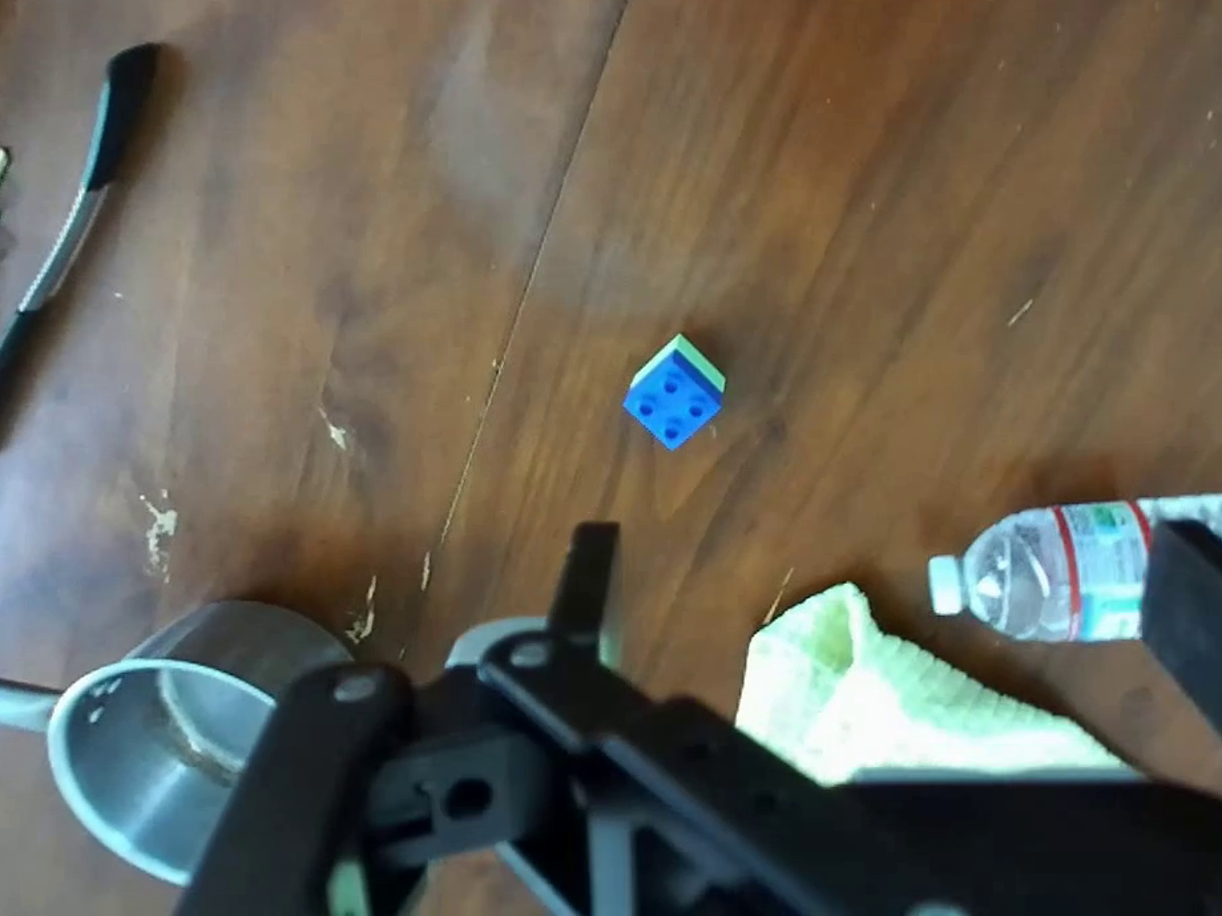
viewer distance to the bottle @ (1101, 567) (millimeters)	439
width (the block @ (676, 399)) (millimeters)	44
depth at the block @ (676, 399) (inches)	18
